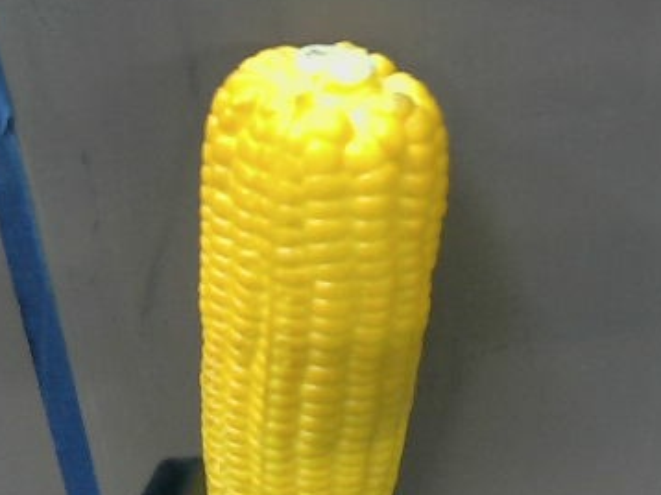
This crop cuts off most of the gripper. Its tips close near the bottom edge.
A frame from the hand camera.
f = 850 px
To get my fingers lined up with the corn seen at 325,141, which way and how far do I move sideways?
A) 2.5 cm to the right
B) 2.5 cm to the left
B

